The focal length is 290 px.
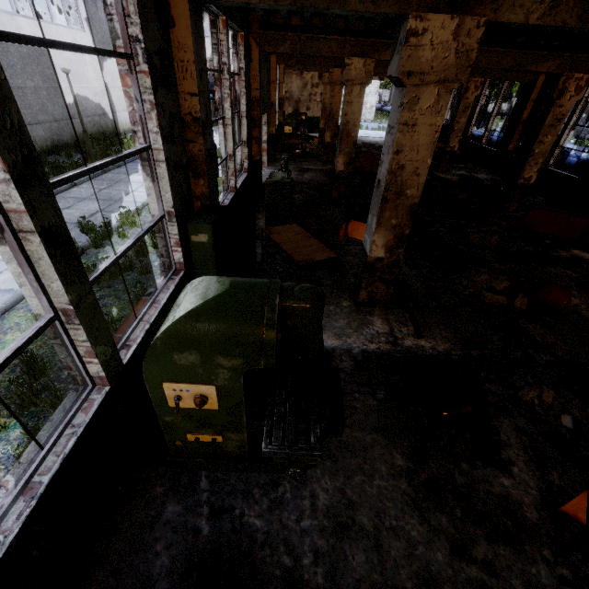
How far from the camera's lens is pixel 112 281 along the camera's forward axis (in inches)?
227

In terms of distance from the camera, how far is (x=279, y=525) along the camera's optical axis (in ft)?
8.73

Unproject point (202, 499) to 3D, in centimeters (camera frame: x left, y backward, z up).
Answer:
(88, -279, -194)

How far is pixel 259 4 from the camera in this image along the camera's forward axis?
3238 millimetres

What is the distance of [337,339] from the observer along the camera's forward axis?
15.3ft

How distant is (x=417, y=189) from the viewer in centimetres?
415

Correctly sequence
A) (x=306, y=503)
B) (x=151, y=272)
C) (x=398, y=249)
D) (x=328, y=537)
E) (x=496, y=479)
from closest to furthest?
(x=328, y=537) → (x=306, y=503) → (x=496, y=479) → (x=398, y=249) → (x=151, y=272)

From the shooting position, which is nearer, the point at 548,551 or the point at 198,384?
the point at 198,384

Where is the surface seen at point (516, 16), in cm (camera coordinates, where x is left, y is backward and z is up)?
(-241, -319, 302)

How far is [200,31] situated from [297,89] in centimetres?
2336

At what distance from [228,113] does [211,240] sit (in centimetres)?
395

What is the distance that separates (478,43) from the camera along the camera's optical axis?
10.6ft

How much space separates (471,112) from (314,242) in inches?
767

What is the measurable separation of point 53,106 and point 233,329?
18.2 meters

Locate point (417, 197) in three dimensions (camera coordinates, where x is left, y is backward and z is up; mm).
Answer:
(-1758, -4215, 1390)

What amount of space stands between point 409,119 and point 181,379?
392 cm

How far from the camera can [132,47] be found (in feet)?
9.07

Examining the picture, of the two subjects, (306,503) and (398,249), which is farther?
(398,249)

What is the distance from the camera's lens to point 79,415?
91.9 inches

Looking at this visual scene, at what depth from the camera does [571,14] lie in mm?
3160

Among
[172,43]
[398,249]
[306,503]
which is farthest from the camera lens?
[398,249]

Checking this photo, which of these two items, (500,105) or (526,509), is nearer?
(526,509)

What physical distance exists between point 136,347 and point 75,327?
85 centimetres
